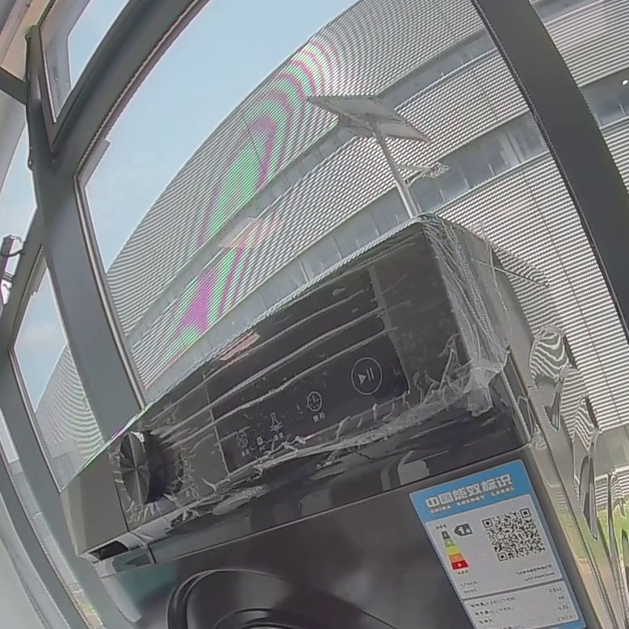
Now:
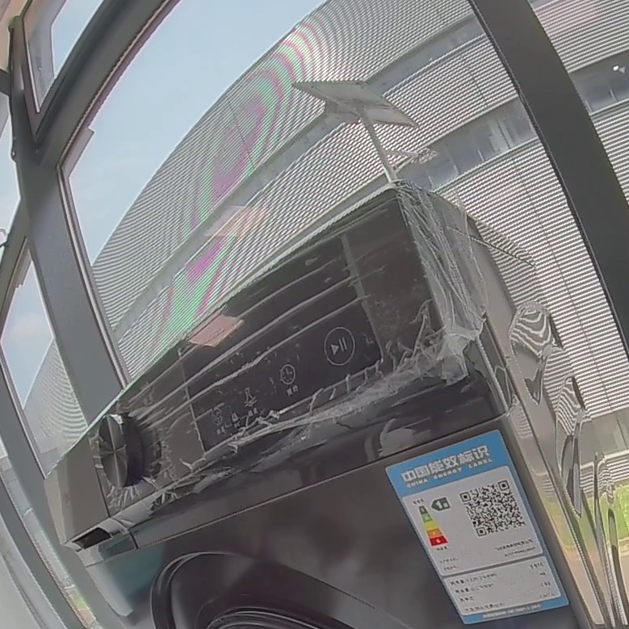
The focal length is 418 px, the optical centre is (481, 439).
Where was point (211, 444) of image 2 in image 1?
[235, 466]
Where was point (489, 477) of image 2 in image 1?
[511, 505]
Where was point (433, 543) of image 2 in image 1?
[454, 567]
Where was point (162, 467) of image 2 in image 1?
[184, 485]
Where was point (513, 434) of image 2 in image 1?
[534, 462]
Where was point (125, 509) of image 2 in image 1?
[145, 524]
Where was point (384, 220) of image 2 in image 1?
[411, 253]
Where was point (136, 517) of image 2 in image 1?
[155, 533]
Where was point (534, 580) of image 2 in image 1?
[553, 603]
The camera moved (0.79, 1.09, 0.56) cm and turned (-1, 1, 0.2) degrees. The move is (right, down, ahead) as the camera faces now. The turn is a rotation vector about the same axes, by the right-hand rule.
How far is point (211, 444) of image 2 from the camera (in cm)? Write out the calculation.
Match in image 1: (235, 466)
Lens distortion: too large to triangulate
Depth by eye ≈ 24.7 cm
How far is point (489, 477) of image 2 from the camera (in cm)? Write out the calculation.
Match in image 1: (511, 505)
Lens distortion: small
With the camera's turn undone = (511, 505) rotated by (1, -1, -0.2) degrees = (504, 497)
Shift in y = 497 - 477 = 20 px
Pixels from centre = 497 - 439 = 58 px
Depth = (focal length * move down - pixels from centre * move ahead) / shift = (418 * 1.09 - 58 * 0.56) / 20 = (455.62 - 32.48) / 20 = 423.14 / 20 = 21.2 cm
